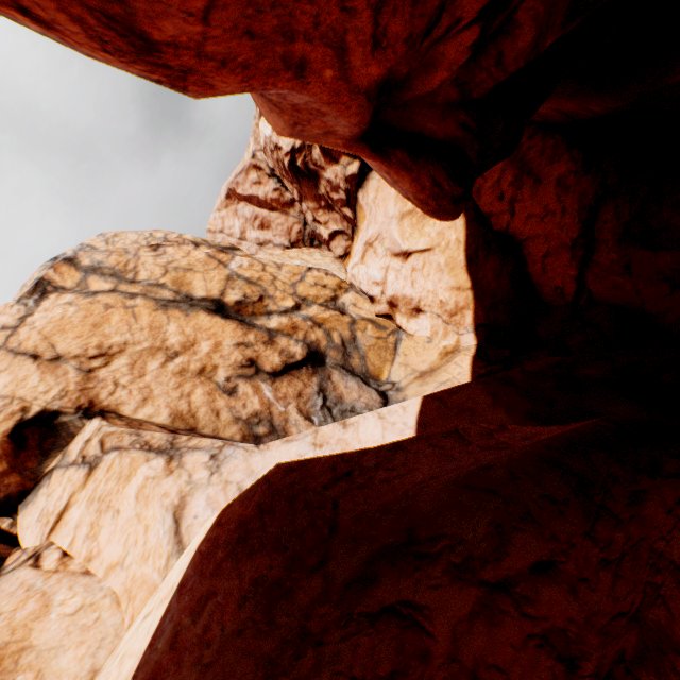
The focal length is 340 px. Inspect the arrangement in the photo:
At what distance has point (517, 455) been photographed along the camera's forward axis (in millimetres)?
1527

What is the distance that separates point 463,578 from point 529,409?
172 inches

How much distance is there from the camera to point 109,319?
47.9 ft

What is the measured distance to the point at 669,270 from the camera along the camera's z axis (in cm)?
1045

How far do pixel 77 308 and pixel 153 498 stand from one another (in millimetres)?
10991

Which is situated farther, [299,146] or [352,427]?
[299,146]

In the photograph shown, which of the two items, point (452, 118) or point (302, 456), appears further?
point (302, 456)

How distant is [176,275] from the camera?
1700cm

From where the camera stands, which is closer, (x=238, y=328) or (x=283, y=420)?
(x=283, y=420)

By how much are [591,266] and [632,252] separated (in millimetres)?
1164

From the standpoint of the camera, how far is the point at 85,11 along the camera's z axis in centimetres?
194

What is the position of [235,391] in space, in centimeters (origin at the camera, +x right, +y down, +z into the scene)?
(-435, 214, 1412)

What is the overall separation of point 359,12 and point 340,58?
577mm

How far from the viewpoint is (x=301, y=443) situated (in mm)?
8125

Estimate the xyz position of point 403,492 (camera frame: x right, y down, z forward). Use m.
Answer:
(0.29, 0.70, 1.57)

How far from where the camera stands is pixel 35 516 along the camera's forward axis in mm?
9914

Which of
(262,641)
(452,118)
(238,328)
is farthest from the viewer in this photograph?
(238,328)

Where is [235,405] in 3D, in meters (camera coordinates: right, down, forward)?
(-4.22, 2.64, 13.71)

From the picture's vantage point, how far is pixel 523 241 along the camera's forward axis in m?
13.9

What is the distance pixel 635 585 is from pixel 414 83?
575 centimetres

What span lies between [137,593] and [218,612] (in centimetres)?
768

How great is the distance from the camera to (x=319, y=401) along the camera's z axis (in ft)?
49.8

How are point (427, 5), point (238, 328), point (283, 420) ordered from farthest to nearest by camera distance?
point (238, 328), point (283, 420), point (427, 5)
